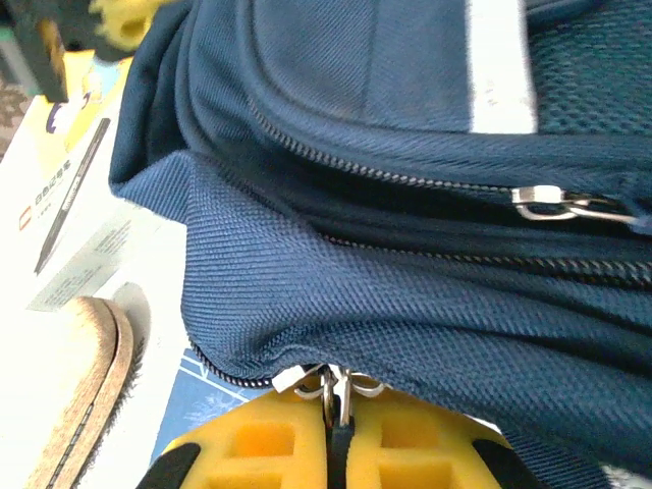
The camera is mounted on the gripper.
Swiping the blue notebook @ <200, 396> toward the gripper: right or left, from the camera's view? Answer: right
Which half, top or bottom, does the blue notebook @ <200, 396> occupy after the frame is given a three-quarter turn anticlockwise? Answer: top
